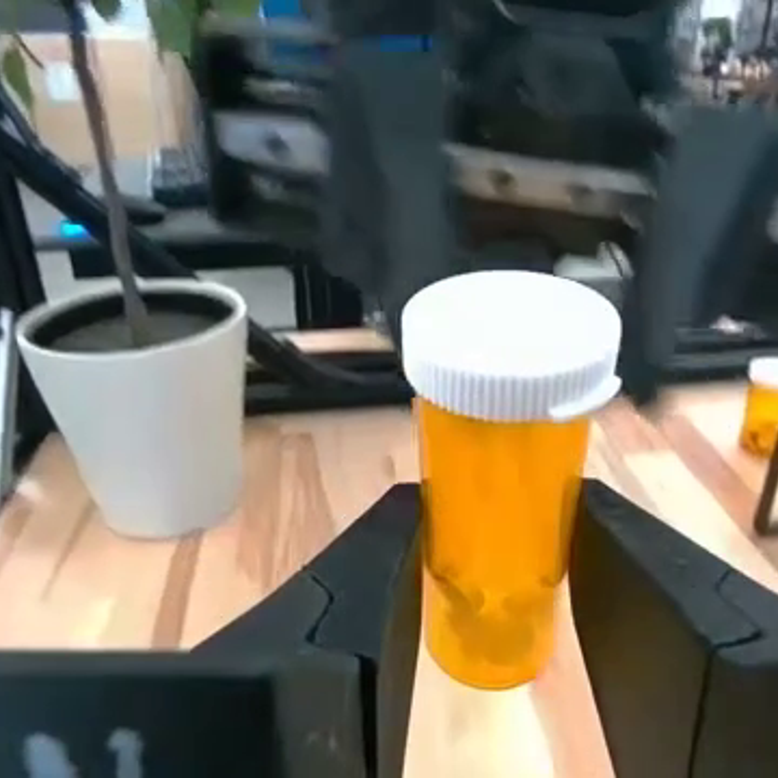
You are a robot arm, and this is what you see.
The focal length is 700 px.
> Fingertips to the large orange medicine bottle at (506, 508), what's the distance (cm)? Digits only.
1.9
